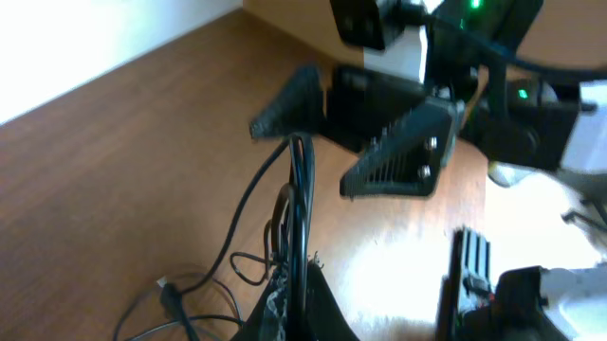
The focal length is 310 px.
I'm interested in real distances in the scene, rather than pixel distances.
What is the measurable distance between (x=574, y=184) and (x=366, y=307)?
8.943 feet

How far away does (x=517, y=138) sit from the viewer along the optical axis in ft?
0.783

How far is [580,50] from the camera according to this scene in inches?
24.64

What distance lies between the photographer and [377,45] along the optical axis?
0.210 m

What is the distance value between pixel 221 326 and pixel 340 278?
18.3cm

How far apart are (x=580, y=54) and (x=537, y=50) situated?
76 millimetres

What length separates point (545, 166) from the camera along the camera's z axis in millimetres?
247

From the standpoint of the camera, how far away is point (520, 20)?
8.58 inches

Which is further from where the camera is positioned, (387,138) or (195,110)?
(195,110)

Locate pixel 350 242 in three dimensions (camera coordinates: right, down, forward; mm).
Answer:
(78, 120, 516)

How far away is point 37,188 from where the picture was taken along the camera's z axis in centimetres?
42.1

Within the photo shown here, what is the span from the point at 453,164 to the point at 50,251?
30.28 inches

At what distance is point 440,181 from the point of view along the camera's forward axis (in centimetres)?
68.0

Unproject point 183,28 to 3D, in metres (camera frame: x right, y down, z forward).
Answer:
(-0.284, -0.335, 0.719)

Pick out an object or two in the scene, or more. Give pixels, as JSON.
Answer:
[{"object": "cables", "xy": [303, 205]}]

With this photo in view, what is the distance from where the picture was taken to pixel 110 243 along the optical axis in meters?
0.407

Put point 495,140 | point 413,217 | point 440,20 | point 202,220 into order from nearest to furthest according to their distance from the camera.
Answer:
point 440,20
point 495,140
point 202,220
point 413,217

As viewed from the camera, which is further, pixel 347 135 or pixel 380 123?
pixel 347 135
